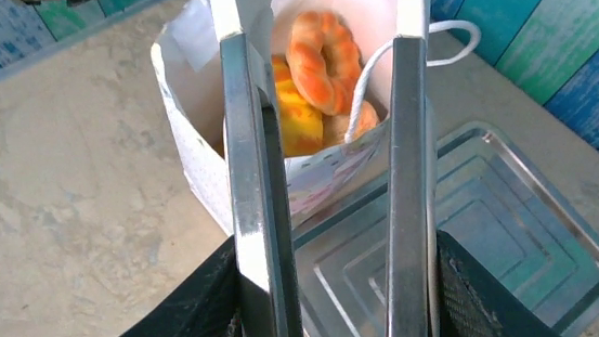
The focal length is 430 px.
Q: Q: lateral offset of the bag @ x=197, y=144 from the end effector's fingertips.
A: left 88 mm
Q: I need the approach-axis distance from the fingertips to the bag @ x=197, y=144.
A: around 153 mm
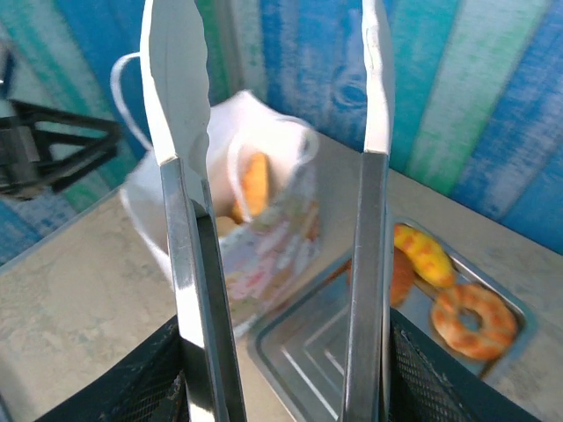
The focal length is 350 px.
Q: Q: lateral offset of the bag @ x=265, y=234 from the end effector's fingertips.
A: left 20 mm
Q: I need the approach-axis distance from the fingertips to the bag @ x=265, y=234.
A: around 213 mm
